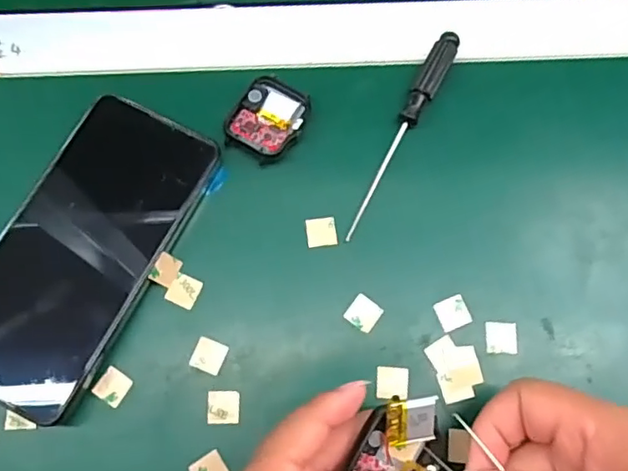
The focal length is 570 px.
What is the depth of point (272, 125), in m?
0.312
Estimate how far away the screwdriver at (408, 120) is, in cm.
31.4
